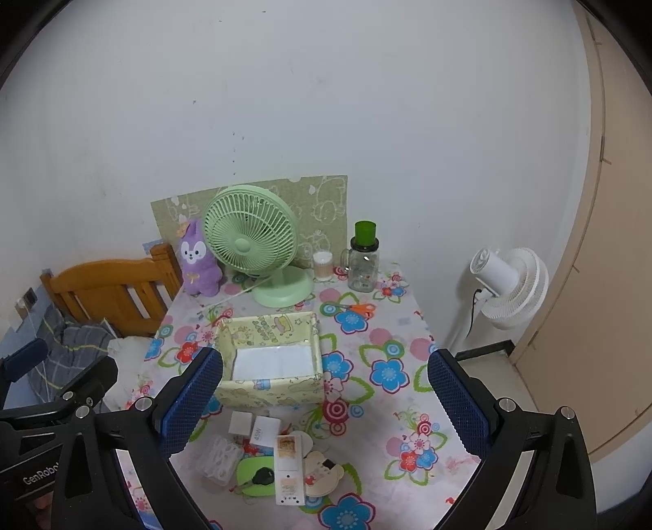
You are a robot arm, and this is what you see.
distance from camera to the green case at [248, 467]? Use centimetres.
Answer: About 31.7 centimetres.
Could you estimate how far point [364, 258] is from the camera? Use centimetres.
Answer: About 61.4 centimetres from the camera.
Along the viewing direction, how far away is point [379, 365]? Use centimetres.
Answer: I'd say 48.9 centimetres.
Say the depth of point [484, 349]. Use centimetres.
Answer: 123.4 centimetres, roughly.
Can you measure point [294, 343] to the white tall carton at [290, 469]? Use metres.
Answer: roughly 0.270 metres
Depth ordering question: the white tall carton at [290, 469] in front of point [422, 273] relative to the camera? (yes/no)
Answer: yes
